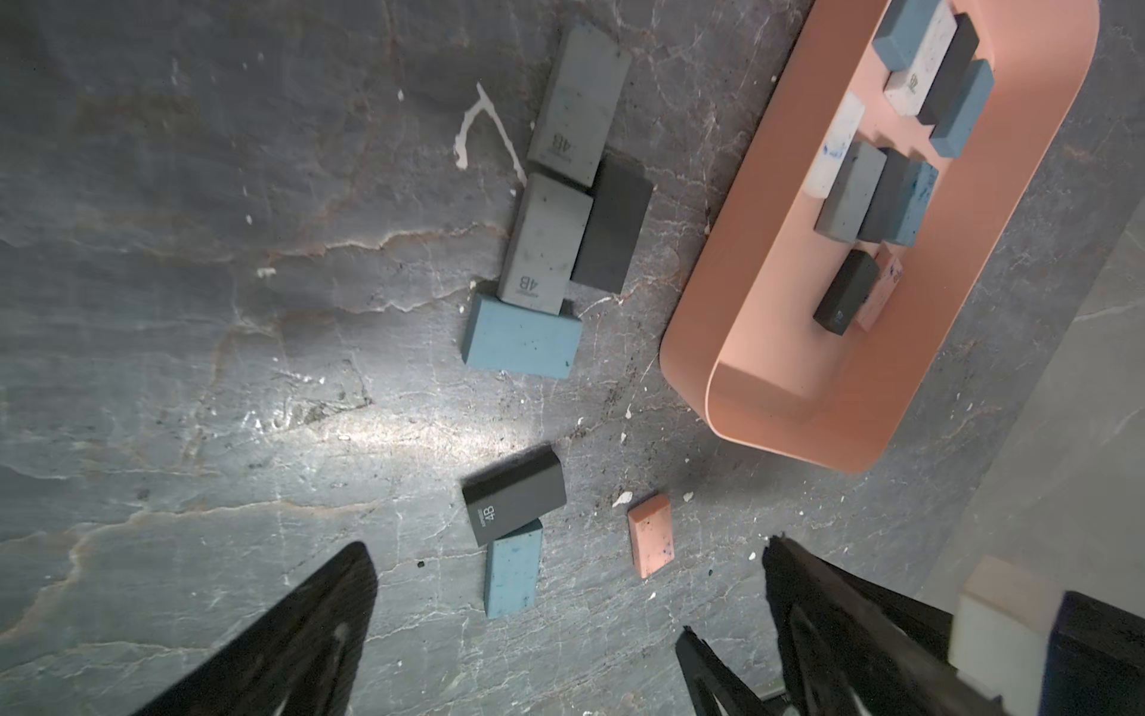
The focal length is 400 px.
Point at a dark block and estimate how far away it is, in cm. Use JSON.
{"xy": [622, 190], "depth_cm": 15.6}
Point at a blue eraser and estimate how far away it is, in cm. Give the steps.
Pixel: (519, 339)
Opposite edges: (467, 328), (574, 356)
Apparent size = sqrt((574 - 467)**2 + (356 - 328)**2) = 111 px
Real size ~ 4.5 cm
Distance = focal length * real size / apparent size = 400 * 4.5 / 111 = 16.2 cm
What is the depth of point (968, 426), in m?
0.439
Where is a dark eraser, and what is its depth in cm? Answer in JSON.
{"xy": [856, 277], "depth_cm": 23.4}
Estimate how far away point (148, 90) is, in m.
0.099
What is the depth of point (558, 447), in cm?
19.1
